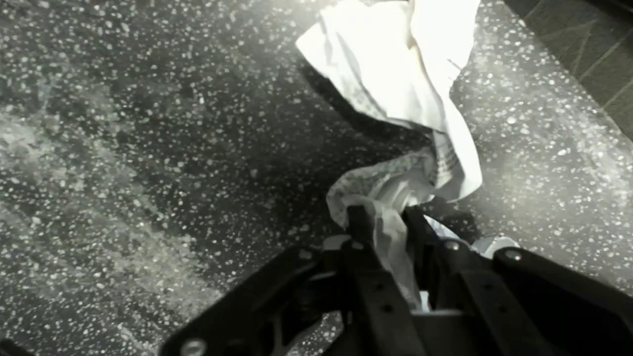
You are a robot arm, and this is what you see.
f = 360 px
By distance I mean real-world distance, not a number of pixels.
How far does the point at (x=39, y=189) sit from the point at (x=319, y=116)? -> 0.150 metres
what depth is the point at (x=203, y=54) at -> 0.169 metres
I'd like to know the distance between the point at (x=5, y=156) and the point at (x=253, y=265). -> 0.138 metres
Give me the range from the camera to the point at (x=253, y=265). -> 0.197 metres
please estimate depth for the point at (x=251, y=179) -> 0.184 metres
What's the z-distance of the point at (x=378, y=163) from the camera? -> 0.176 metres
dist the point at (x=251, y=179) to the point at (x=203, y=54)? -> 0.064 metres
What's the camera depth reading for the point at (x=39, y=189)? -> 0.189 metres
